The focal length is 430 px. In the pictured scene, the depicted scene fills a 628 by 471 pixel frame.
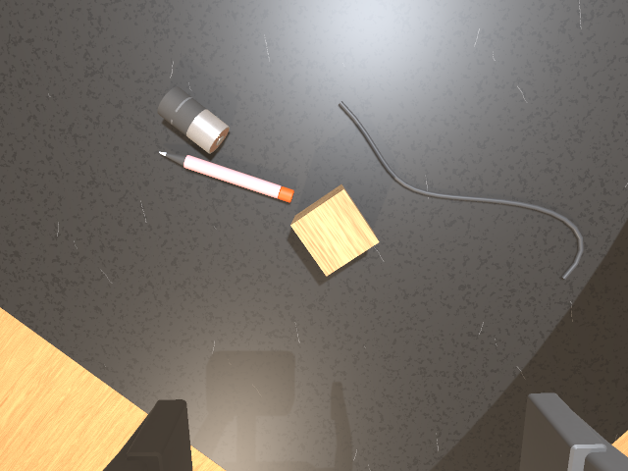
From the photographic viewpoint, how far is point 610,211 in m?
0.437

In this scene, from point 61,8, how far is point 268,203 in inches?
10.80

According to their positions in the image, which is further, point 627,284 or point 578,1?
point 627,284

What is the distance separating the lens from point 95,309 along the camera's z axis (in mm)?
475

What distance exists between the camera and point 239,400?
1.616 ft

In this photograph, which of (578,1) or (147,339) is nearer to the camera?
(578,1)

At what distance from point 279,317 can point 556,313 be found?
30.2 centimetres

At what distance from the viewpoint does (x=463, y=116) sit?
16.64 inches

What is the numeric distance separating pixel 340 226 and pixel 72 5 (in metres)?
0.337

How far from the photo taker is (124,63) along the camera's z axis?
42.2cm

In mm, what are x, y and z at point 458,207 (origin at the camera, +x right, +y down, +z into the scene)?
(150, -29, 441)

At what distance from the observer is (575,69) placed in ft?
1.348

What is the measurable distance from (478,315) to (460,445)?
16.2cm

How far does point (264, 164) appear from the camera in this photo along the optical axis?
43.8cm

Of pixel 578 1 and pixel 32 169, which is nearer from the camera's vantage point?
pixel 578 1

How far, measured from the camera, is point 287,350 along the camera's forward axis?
47.8 centimetres

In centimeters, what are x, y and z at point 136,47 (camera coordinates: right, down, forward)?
(-17.4, -18.5, 41.9)

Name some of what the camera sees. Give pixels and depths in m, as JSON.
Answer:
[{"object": "cube", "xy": [334, 231], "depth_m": 0.390}, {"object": "marker", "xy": [233, 177], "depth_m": 0.428}, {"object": "battery", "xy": [192, 120], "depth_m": 0.399}]
